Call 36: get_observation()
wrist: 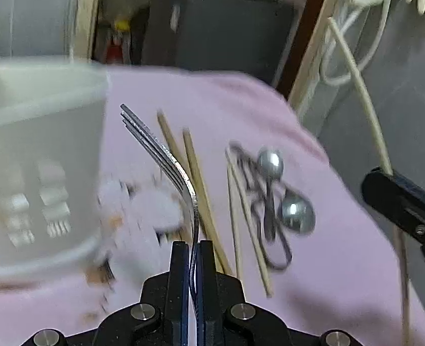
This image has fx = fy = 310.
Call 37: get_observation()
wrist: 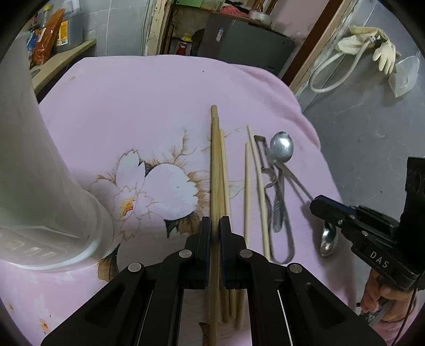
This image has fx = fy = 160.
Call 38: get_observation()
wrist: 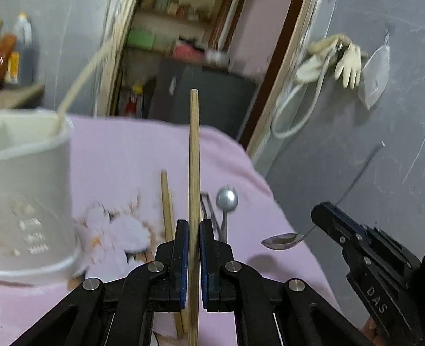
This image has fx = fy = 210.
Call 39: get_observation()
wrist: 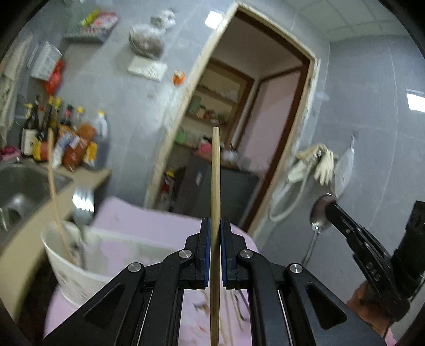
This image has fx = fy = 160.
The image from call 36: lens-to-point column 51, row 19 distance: 60 cm.
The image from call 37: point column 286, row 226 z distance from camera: 15 cm.
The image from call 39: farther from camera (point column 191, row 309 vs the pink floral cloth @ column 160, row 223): The pink floral cloth @ column 160, row 223.
